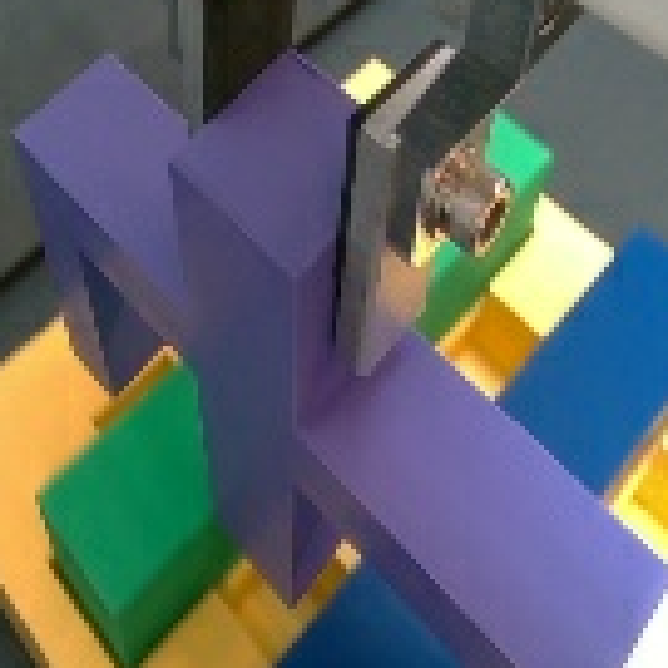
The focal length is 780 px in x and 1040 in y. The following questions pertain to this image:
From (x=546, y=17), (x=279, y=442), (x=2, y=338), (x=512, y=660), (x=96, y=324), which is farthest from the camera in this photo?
(x=2, y=338)

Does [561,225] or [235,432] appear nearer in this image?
[235,432]

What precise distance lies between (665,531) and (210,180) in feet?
0.69

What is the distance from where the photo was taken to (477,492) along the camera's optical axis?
15.2cm

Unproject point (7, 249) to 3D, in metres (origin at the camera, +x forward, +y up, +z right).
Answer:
(0.343, 0.029, -0.149)

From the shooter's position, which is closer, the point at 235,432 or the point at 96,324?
the point at 235,432

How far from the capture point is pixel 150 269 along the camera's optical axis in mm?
175

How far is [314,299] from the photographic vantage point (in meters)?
0.14

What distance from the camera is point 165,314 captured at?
0.18 meters

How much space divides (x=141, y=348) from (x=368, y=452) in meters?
0.11

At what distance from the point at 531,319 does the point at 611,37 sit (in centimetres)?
24.3

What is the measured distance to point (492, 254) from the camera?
0.951 feet

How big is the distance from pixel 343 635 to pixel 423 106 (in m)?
0.11

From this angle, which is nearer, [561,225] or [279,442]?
[279,442]

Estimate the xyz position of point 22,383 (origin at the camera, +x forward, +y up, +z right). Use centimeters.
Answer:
(25.9, -1.3, -10.8)

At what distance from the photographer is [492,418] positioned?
160 mm

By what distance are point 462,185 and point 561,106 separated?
35.1 centimetres

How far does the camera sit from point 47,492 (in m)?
0.21

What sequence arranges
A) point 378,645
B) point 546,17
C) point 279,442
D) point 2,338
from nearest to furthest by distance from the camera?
1. point 546,17
2. point 279,442
3. point 378,645
4. point 2,338

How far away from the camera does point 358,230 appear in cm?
12.7

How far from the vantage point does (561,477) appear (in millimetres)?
154

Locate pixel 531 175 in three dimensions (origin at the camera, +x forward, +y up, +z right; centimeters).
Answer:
(28.7, 4.2, 6.9)

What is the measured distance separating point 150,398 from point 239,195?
103mm
